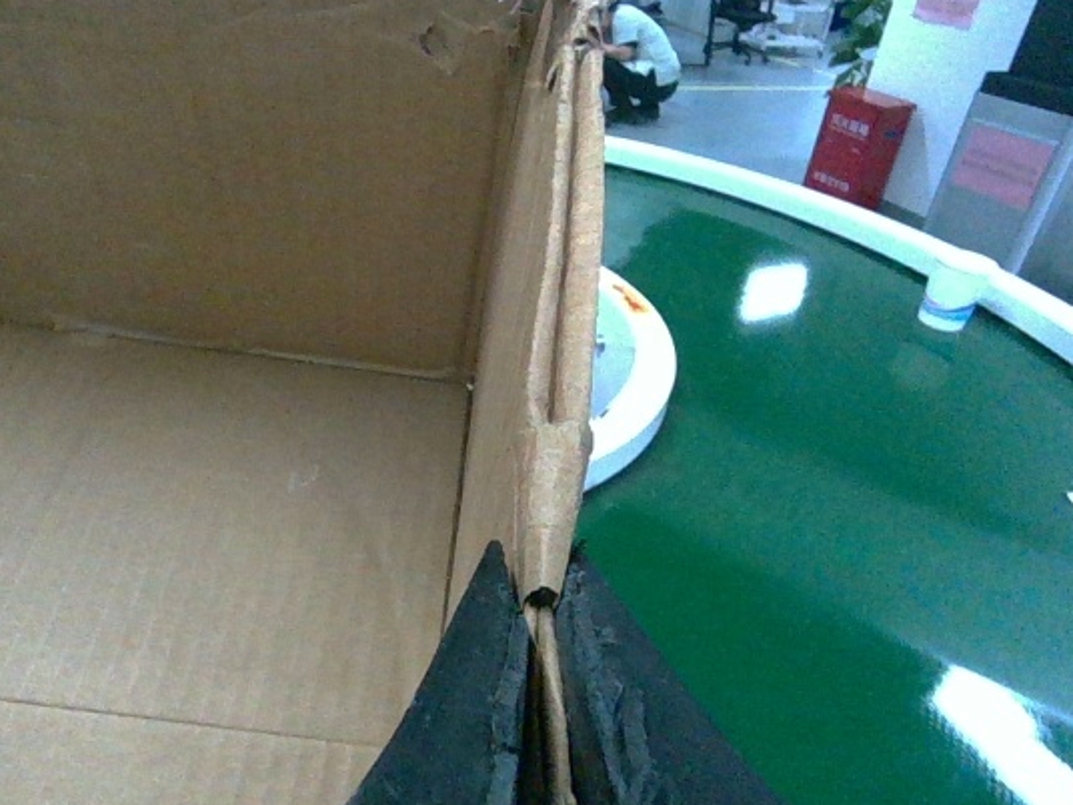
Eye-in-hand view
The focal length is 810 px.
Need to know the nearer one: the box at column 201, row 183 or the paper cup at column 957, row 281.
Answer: The box.
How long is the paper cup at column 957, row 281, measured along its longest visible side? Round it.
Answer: Roughly 4 inches.
